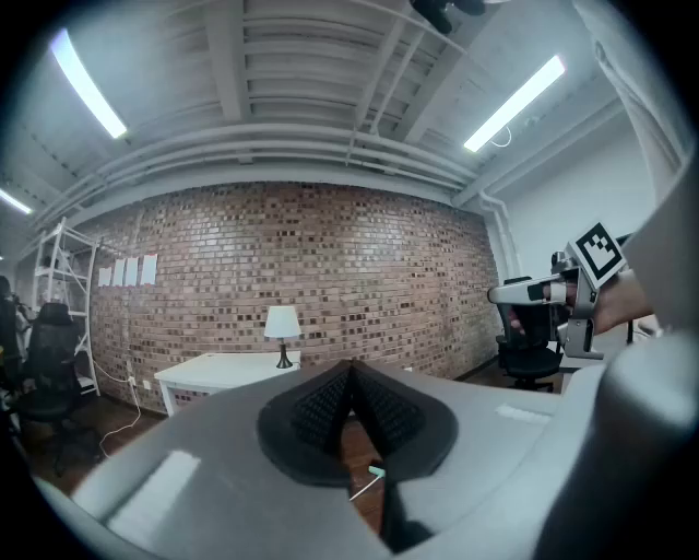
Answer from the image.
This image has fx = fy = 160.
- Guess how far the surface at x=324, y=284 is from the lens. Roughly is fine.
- Approx. 5 feet.
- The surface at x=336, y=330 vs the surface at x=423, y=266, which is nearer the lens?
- The surface at x=336, y=330.
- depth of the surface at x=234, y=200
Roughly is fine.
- Approx. 4 feet.
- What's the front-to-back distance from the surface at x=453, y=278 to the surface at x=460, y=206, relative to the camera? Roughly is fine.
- Approx. 1 foot.
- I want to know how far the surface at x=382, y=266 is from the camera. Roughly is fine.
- Approx. 5 feet.
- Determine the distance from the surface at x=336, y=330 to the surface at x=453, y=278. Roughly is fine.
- Approx. 5 feet.
